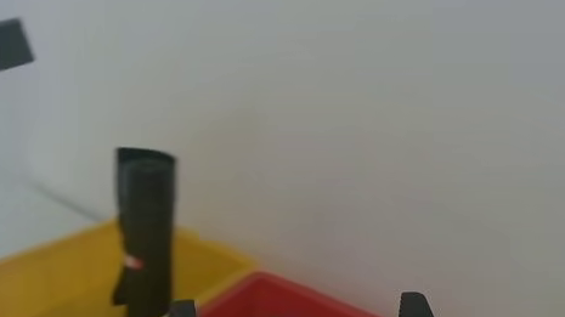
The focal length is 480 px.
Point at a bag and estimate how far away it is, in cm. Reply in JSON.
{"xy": [142, 241], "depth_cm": 38.9}
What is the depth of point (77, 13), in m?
0.55
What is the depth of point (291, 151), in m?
0.43
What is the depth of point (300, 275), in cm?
46.5
